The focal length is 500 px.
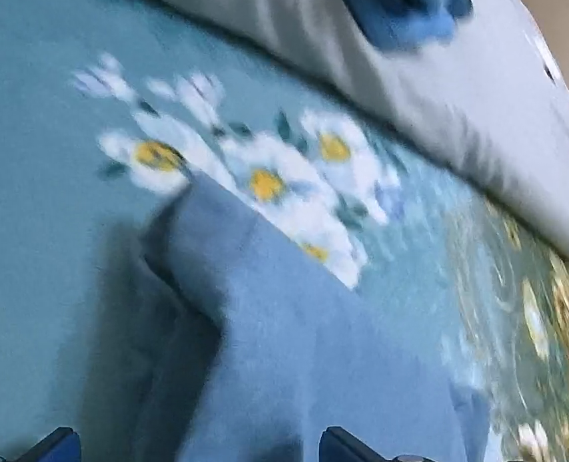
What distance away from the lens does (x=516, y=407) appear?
40.2 cm

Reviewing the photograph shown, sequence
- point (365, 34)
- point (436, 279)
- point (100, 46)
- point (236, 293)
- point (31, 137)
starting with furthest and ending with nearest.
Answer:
point (436, 279)
point (365, 34)
point (100, 46)
point (31, 137)
point (236, 293)

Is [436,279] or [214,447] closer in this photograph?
[214,447]

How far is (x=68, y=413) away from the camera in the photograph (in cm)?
15.4

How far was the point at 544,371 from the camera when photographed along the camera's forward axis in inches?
18.94

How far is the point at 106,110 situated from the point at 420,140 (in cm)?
26.0

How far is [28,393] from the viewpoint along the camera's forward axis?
0.482ft

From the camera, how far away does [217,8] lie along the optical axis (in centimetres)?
27.2

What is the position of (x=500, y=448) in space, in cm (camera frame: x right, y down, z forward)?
(18.5, 16.8, 35.6)

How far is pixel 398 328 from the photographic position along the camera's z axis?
0.306m

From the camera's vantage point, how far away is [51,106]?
196mm

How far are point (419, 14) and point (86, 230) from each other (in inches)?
10.74

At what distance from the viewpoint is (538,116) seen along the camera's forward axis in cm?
63.5

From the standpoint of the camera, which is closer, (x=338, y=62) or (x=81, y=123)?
(x=81, y=123)

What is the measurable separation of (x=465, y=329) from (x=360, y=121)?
17.6 centimetres

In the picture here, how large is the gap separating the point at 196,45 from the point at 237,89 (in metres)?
0.036

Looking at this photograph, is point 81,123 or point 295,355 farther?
point 81,123

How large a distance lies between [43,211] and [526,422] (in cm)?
44.1

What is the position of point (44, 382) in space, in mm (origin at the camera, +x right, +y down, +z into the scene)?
(-83, 51, 152)

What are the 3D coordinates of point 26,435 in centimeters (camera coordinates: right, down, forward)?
(-8.6, 6.7, 14.0)

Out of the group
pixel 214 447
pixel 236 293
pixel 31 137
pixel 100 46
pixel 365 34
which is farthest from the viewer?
pixel 365 34

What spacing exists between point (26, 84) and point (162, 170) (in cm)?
7.5

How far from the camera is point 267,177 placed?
27.3 centimetres
